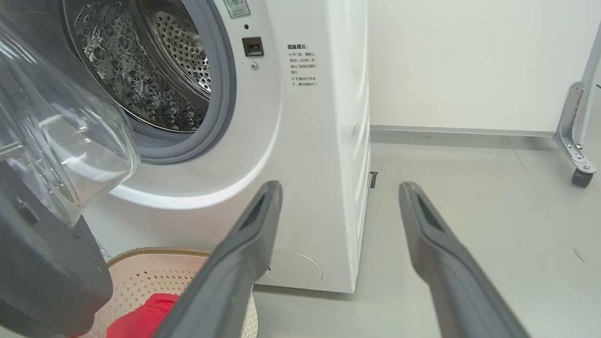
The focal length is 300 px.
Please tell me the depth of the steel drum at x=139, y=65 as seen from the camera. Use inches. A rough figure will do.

28 in

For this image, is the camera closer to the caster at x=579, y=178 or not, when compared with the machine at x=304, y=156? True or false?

false

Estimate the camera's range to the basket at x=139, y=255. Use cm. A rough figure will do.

55 cm

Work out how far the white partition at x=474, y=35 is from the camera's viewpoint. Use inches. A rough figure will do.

29 in

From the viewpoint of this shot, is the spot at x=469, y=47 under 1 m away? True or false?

true

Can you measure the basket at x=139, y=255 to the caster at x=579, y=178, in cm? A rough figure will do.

101 cm

